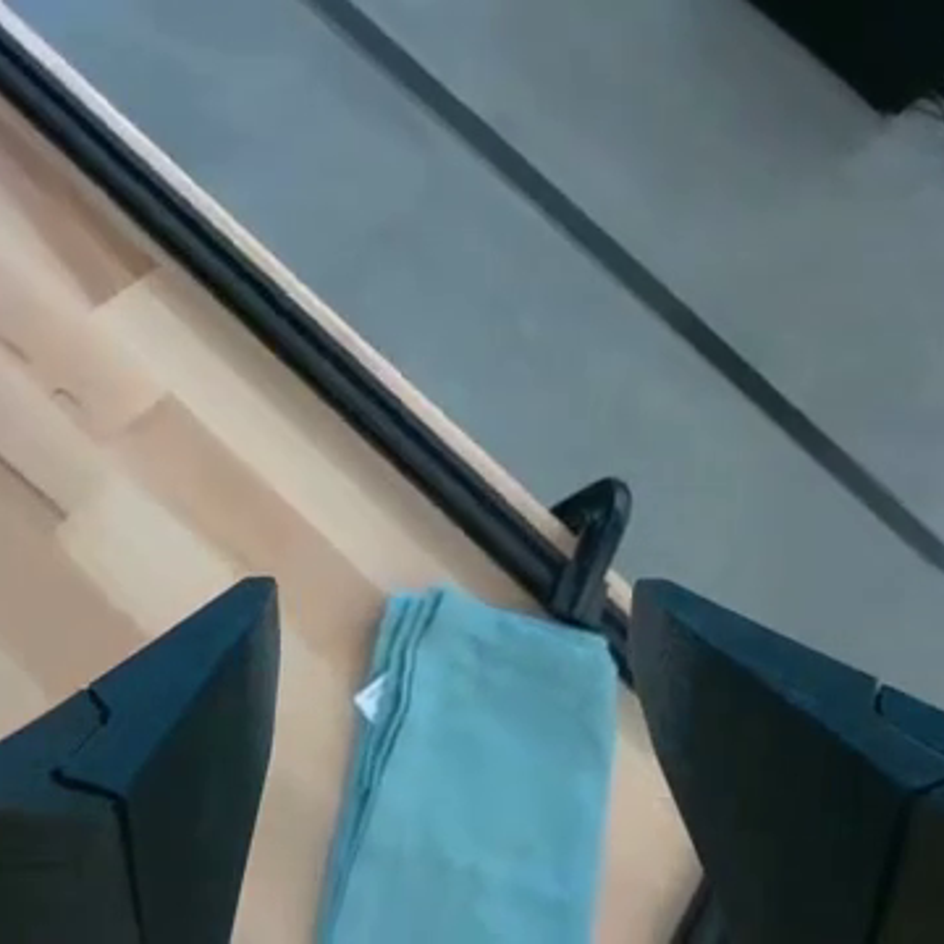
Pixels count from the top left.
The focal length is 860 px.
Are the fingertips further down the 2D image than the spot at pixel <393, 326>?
yes
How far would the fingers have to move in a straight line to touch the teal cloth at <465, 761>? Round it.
29 cm
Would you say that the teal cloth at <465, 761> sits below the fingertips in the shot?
yes
